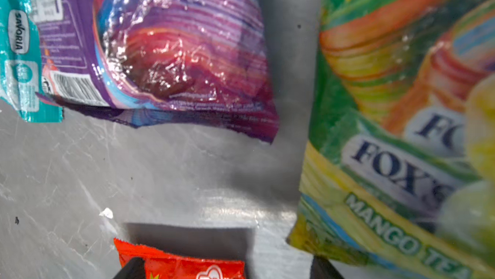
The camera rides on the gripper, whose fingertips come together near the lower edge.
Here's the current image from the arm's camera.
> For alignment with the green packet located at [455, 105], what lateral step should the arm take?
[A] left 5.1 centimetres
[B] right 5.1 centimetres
B
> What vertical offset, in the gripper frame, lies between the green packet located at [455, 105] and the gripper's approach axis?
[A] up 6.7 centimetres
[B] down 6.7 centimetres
A
